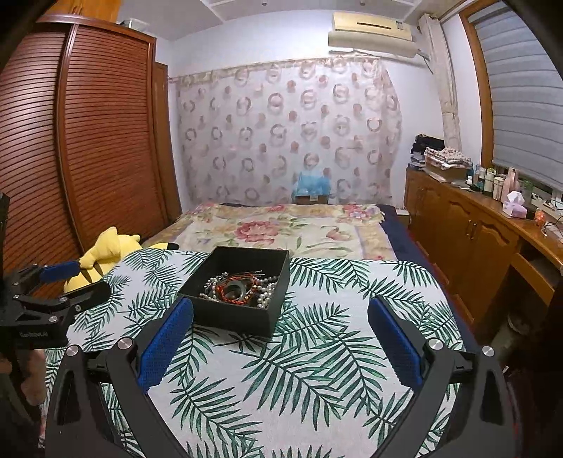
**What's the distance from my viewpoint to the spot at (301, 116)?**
Approximately 1.84 m.

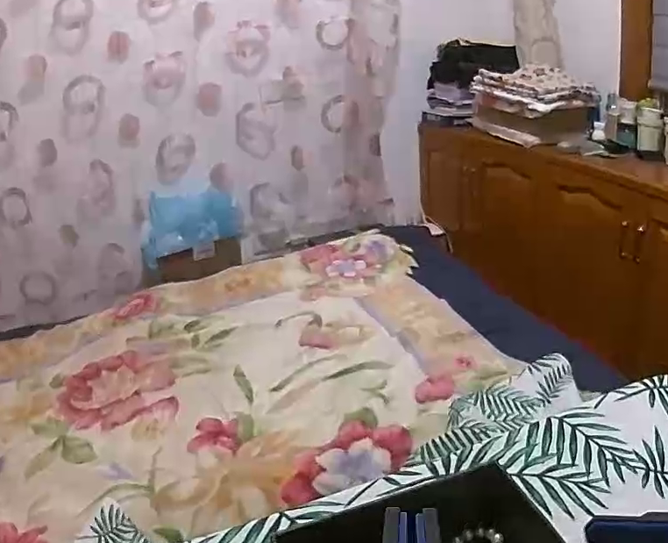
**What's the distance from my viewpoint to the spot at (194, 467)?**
Approximately 0.75 m.

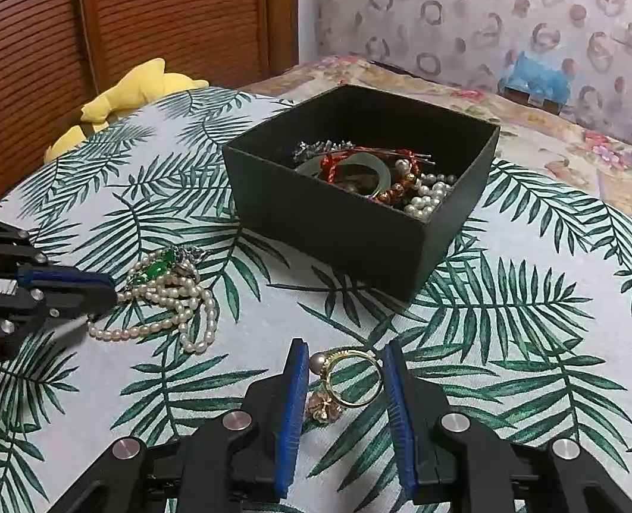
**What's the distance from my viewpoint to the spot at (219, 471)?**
Approximately 0.06 m.

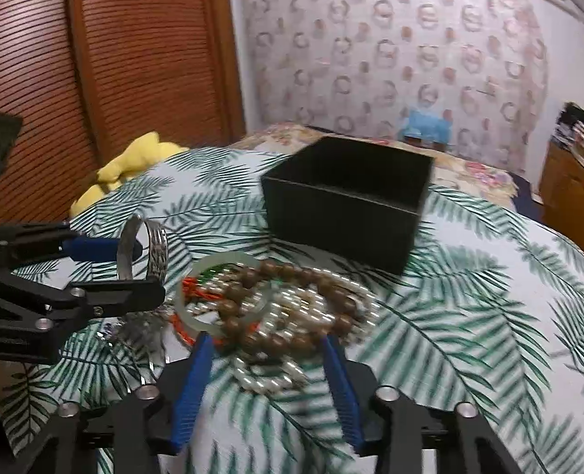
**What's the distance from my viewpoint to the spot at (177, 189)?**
Approximately 0.35 m.

